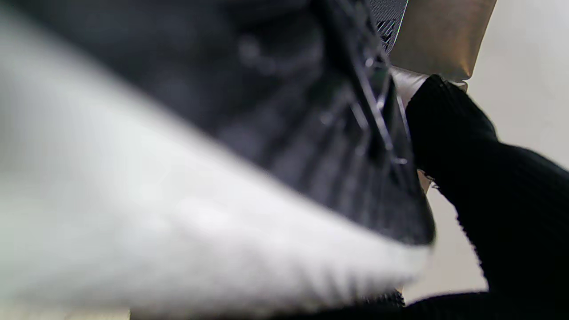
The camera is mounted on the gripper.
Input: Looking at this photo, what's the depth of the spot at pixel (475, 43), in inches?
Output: 17.6 in
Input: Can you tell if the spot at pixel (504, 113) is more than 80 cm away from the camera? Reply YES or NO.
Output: NO
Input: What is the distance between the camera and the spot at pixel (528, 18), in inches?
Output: 16.7 in
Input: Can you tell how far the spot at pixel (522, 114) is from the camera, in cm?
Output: 41.9 cm
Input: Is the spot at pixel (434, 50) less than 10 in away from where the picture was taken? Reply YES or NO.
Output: NO
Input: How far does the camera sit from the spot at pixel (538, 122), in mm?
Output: 411 mm
